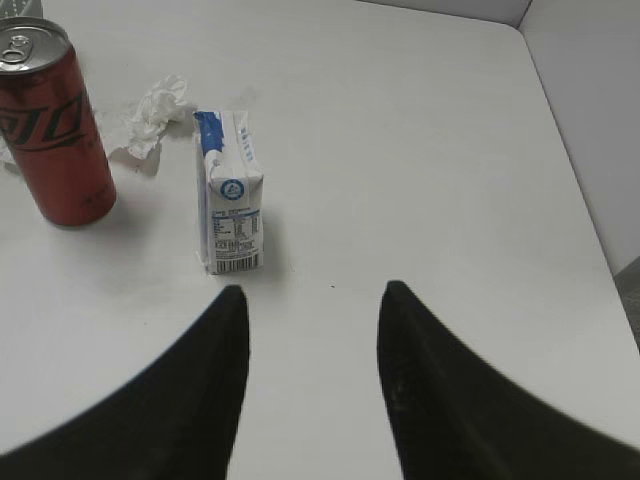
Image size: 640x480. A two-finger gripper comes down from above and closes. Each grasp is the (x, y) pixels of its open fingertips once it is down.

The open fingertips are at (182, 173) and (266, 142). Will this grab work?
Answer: Yes

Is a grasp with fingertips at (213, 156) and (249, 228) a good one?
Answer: No

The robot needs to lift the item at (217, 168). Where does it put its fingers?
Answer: [[186, 181], [269, 171]]

